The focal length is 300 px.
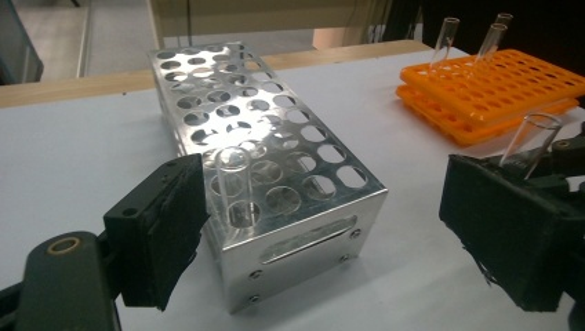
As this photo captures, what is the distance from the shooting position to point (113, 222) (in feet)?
0.20

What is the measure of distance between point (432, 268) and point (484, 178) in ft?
0.56

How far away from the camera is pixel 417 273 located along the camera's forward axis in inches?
8.68

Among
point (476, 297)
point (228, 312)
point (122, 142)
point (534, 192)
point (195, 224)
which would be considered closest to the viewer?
point (534, 192)

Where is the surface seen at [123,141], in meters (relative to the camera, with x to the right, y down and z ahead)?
(-0.170, -0.025, 0.301)

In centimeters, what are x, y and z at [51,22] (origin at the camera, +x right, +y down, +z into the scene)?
(-187.5, -111.5, 231.9)

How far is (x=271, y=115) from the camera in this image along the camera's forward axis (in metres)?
0.23

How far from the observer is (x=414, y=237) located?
0.800 ft

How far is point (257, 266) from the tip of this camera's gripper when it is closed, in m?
0.08

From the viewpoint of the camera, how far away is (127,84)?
1.385 ft

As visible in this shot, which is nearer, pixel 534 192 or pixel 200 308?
pixel 534 192

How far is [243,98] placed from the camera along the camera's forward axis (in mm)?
239

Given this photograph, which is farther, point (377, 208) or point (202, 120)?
point (202, 120)

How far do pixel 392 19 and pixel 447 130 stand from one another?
1302mm

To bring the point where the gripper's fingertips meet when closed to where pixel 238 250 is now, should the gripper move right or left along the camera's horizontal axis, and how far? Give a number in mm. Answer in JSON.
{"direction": "left", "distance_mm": 36}

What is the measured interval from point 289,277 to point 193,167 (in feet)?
0.42

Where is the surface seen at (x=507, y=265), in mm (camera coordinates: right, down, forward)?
(53, 25, 73)

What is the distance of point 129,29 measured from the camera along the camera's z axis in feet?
7.68

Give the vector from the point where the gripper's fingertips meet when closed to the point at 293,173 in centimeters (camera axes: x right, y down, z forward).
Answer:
(-0.9, 0.3, 6.9)

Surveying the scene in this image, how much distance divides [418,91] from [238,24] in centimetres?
131.5

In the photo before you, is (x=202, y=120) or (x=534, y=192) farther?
(x=202, y=120)

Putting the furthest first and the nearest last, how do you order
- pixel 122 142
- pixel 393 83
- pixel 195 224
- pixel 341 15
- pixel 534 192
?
pixel 341 15, pixel 393 83, pixel 122 142, pixel 195 224, pixel 534 192

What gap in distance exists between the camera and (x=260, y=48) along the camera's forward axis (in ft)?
7.29

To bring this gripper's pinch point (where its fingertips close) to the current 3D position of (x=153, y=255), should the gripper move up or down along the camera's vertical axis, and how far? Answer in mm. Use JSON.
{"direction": "down", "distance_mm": 18}

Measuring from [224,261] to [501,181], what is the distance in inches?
4.72

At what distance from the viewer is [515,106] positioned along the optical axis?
1.069 feet

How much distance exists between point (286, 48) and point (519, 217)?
2.37 metres
